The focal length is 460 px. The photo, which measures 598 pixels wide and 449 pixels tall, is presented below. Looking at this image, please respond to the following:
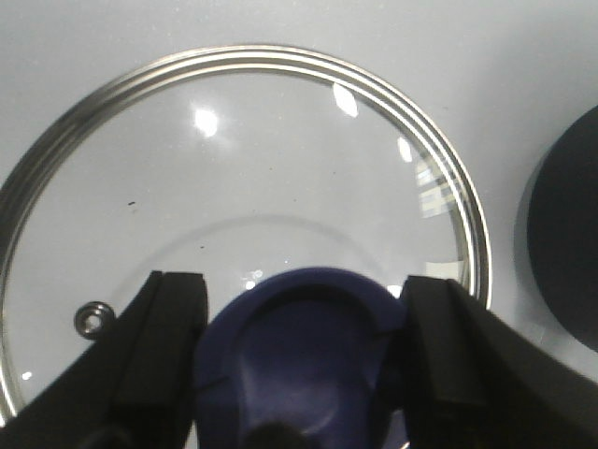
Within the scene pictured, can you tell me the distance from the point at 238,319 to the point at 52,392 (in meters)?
0.037

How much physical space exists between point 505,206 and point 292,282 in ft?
0.691

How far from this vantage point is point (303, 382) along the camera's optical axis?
10.1cm

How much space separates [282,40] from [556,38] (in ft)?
0.541

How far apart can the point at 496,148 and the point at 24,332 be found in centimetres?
27.2

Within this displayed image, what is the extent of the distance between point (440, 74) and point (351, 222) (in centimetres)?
9.9

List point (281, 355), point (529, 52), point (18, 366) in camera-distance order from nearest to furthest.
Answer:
1. point (281, 355)
2. point (18, 366)
3. point (529, 52)

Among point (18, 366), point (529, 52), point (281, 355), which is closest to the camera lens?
point (281, 355)

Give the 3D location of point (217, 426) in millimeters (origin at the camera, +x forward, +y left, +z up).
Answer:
(94, 17, -45)

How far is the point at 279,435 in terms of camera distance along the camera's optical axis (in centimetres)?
8.8

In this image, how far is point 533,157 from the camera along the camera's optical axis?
0.900 ft

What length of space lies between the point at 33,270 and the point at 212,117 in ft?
0.383

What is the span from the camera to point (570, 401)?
6.8 cm

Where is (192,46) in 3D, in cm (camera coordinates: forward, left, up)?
(23.8, 5.5, 8.1)

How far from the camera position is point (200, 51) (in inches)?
9.35

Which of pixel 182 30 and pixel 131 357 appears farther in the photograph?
pixel 182 30

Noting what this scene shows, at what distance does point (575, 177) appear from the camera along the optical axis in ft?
0.775

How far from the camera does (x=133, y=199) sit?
0.235 metres

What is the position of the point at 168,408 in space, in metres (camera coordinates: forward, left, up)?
(0.075, 0.021, -0.033)

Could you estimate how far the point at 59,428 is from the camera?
2.61 inches

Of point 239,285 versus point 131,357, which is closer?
point 131,357

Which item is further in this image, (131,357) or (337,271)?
(337,271)

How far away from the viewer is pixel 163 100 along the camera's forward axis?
0.774 feet
